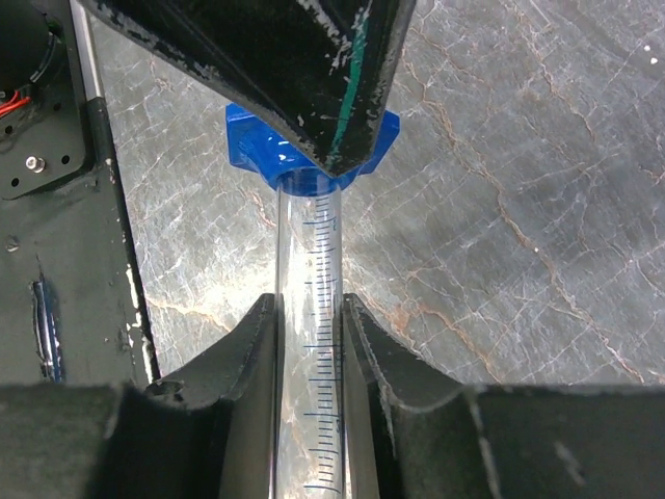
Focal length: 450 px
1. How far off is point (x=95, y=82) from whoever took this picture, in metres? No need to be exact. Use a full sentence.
The distance between the lens and point (x=95, y=82) is 0.29m.
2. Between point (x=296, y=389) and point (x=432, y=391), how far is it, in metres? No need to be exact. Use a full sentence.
From point (x=432, y=391) to point (x=296, y=389) it is 0.06m.
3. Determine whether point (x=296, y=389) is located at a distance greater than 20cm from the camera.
No.
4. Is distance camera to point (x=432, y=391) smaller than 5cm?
No.
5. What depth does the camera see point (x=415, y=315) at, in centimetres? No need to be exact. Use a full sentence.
The range from the camera to point (x=415, y=315) is 22cm.
